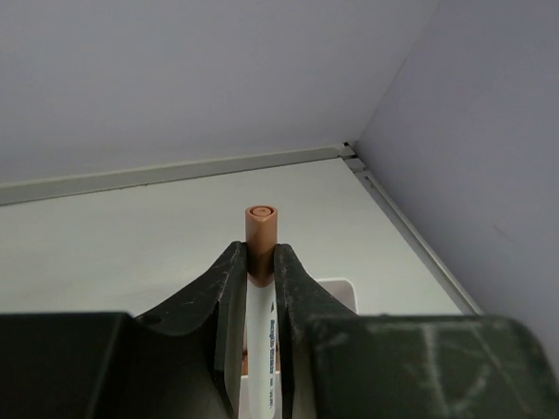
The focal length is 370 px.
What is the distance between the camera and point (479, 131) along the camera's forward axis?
1.503ft

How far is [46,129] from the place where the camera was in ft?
1.181

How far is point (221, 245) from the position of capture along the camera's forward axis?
399 mm

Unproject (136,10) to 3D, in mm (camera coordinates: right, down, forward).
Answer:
(-123, -171, 316)

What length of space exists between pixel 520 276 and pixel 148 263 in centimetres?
42.6

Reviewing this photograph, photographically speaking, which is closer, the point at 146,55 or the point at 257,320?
the point at 257,320

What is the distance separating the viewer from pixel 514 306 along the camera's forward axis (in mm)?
456

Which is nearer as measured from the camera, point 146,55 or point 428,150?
point 146,55

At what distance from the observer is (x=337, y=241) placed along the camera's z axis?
1.499 ft

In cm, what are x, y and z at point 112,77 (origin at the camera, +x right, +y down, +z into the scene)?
(-16.0, -12.7, 35.2)

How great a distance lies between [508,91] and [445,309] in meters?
0.260

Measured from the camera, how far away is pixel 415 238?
53.1cm

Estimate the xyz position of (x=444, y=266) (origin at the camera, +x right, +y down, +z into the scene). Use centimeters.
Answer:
(22.5, 7.8, 50.9)

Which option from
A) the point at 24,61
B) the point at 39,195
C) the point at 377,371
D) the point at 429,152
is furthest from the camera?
the point at 429,152

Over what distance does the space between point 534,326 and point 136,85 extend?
524 mm

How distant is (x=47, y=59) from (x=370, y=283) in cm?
38.9

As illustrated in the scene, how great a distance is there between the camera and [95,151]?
0.408 metres

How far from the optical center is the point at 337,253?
44.5cm

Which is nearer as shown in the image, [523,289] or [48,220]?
[48,220]

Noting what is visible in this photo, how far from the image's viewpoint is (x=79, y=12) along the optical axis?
29.7 centimetres

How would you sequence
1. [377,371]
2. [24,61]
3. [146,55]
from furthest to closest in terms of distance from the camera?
[146,55] → [24,61] → [377,371]

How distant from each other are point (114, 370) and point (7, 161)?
42.3 cm

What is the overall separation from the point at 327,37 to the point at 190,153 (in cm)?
22.0
